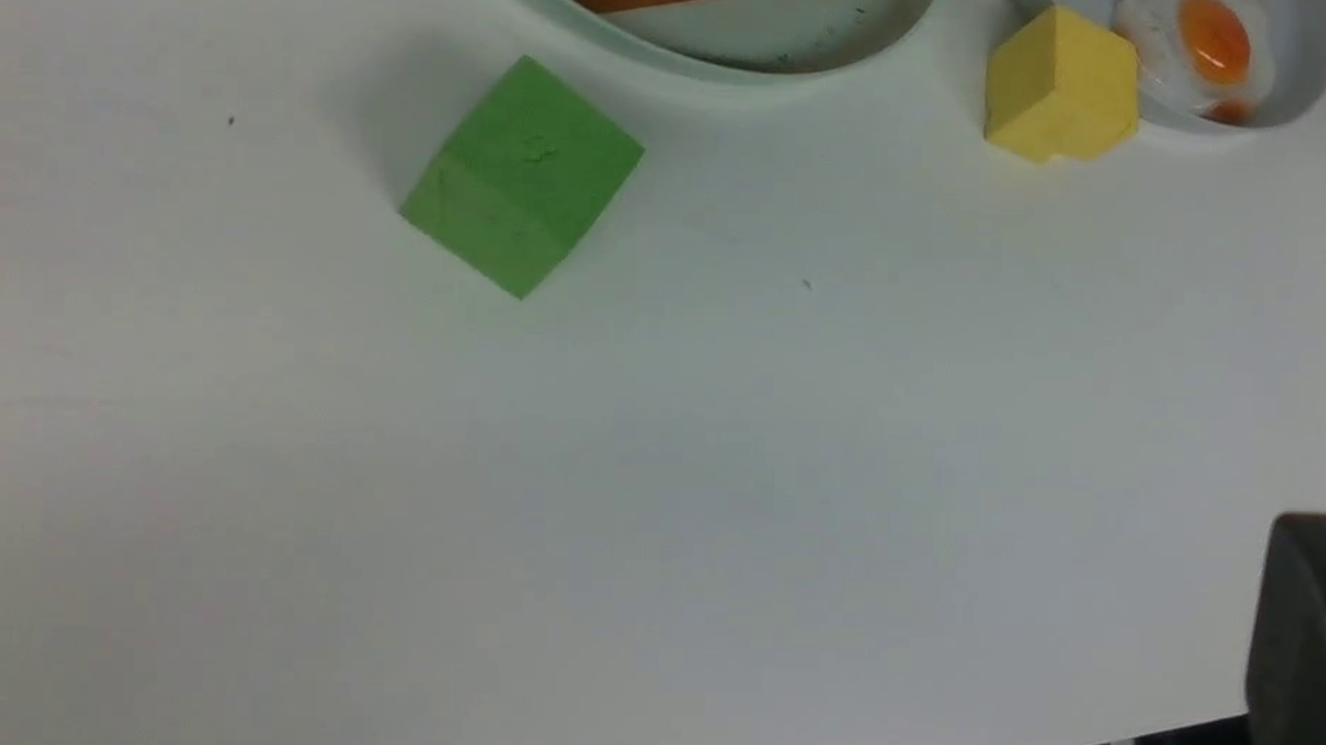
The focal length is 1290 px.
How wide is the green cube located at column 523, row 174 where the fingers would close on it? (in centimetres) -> Close to 3.6 centimetres.
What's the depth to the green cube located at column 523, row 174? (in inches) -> The green cube located at column 523, row 174 sits about 11.2 inches away.
